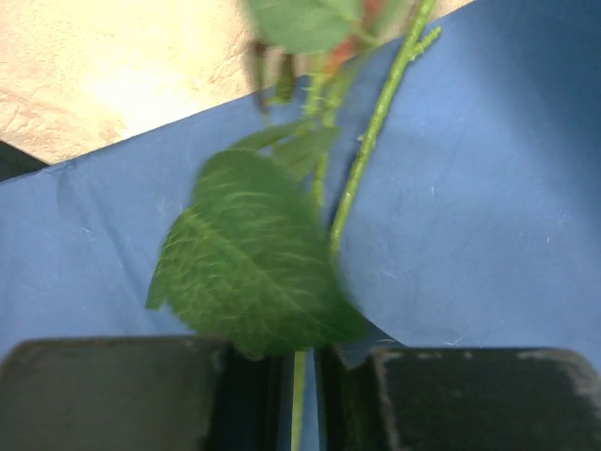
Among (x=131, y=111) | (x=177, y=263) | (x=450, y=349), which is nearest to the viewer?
(x=450, y=349)

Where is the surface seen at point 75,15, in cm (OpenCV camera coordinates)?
(-9.3, -8.6, 14.6)

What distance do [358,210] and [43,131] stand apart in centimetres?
13.5

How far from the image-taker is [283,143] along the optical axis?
148 millimetres

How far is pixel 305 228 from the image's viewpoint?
8.4 cm

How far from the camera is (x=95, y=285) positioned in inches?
6.25

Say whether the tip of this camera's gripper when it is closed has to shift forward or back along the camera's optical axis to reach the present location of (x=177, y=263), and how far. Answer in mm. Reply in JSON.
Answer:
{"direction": "back", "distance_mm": 61}

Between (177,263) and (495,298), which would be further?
(495,298)

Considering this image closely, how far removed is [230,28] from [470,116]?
0.351ft

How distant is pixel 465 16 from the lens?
152mm

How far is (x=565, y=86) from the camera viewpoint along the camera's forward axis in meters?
0.157

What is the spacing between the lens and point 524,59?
155mm

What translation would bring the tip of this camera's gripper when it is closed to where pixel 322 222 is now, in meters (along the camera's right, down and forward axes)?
(0.008, -0.022, 0.011)

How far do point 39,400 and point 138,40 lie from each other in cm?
15.6

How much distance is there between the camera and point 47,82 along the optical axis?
14.8cm

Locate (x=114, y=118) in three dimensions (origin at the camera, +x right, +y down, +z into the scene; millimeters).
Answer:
(-80, -46, 151)

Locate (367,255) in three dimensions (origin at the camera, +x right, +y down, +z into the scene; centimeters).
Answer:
(2.6, 1.0, 16.4)

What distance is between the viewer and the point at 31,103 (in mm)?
149

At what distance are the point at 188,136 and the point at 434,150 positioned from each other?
104mm

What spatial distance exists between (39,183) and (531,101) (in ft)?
0.695

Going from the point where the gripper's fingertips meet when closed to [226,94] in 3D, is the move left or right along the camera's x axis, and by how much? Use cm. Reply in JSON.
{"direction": "left", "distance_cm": 3.2}

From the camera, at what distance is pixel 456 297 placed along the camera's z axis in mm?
168

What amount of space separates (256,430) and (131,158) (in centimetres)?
12.7

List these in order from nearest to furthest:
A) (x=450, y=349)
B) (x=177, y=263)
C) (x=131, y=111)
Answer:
(x=450, y=349) → (x=177, y=263) → (x=131, y=111)

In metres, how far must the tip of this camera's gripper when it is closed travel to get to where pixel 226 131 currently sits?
0.068

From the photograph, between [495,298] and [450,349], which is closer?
[450,349]
